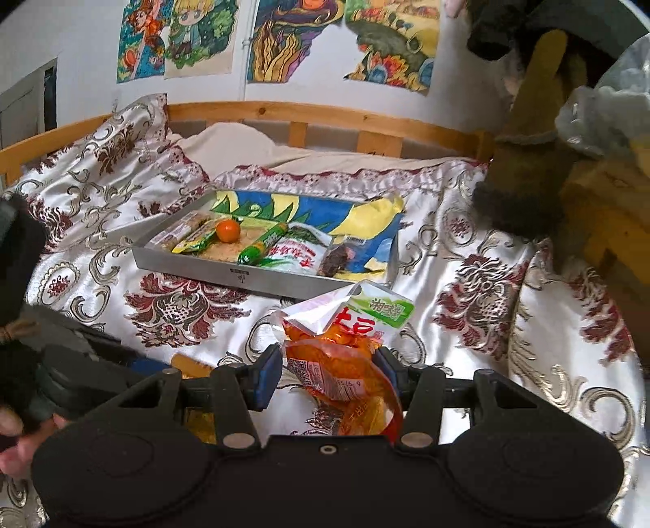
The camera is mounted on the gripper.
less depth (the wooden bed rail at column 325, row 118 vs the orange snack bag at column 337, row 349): the orange snack bag
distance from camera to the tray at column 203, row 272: 35.5 cm
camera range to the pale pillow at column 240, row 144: 71.4 cm
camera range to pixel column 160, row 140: 66.0 cm
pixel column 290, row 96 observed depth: 76.7 cm
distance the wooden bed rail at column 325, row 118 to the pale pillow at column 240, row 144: 23.8 cm
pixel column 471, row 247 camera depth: 44.3 cm
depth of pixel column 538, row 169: 34.8 cm
